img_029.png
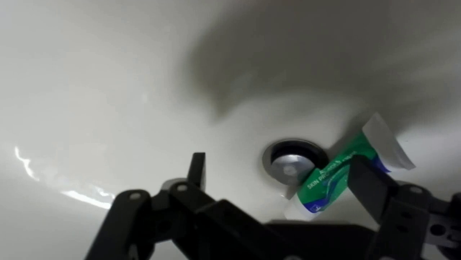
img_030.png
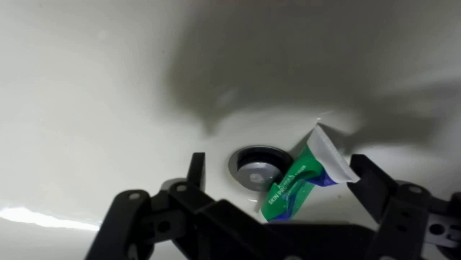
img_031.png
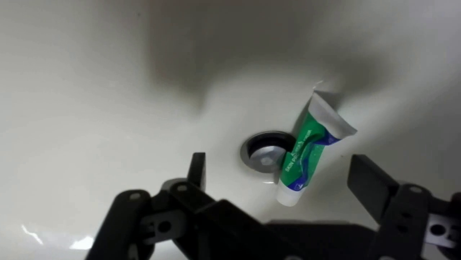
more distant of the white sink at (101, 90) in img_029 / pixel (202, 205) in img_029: The white sink at (101, 90) in img_029.
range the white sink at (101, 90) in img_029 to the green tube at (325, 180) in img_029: 0.174 meters.
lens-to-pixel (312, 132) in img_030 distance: 0.156 meters.
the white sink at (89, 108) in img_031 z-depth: 0.187 meters.
